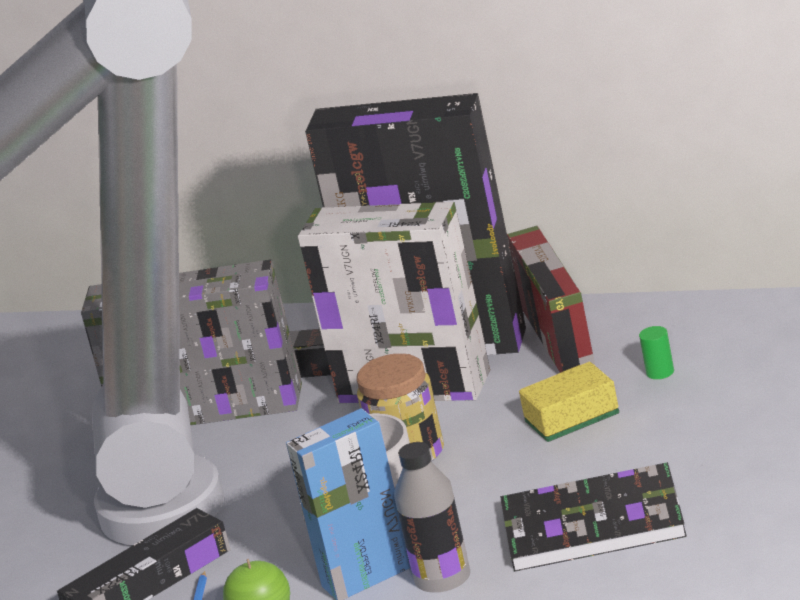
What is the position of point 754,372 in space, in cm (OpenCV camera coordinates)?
(37.1, 7.6, 333.1)

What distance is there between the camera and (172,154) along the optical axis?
3.11 metres

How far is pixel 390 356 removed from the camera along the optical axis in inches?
129.88

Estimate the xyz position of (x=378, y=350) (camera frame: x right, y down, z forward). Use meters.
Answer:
(-0.023, 0.054, 3.395)

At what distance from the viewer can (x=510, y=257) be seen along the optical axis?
3461mm

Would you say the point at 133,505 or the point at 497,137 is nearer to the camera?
the point at 133,505

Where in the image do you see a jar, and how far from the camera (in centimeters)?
[402,396], 325.2 centimeters

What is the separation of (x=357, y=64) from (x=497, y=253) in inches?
14.87

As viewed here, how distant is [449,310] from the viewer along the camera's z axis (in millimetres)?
3343

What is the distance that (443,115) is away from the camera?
10.957 feet

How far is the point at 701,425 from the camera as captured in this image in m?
3.26

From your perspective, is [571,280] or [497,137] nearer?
[571,280]

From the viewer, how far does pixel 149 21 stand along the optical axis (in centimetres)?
301.1

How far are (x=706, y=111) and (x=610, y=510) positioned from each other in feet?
2.07

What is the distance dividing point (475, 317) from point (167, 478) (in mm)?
391

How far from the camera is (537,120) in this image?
364.2 cm

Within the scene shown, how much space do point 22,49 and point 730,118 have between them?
33.62 inches

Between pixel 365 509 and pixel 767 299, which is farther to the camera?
pixel 767 299
